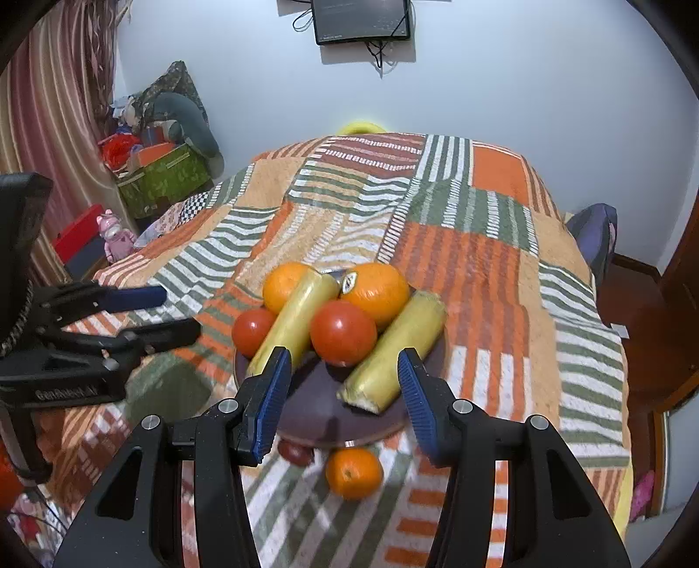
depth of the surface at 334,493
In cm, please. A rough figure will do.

Depth: 15 centimeters.

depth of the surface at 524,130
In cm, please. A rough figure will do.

Depth: 83 centimeters.

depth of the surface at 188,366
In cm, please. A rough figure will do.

Depth: 24 centimeters.

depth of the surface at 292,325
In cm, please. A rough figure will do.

Depth: 21 centimeters.

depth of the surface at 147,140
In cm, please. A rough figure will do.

Depth: 101 centimeters.

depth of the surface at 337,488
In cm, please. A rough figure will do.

Depth: 14 centimeters.

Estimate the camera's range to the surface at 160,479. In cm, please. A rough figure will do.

About 4 centimeters.

